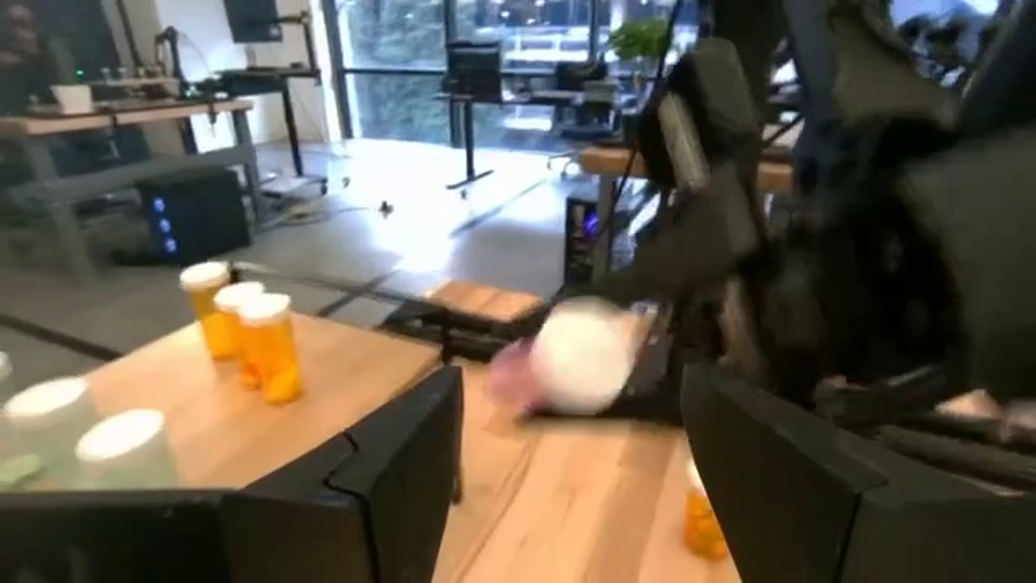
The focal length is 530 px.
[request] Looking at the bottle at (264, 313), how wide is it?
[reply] I'd estimate 2.6 centimeters.
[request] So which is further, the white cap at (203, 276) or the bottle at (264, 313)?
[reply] The more distant is the white cap.
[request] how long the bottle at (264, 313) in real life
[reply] It comes to about 6.4 centimeters.
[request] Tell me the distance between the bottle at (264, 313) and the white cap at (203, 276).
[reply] Just about 7.9 centimeters.
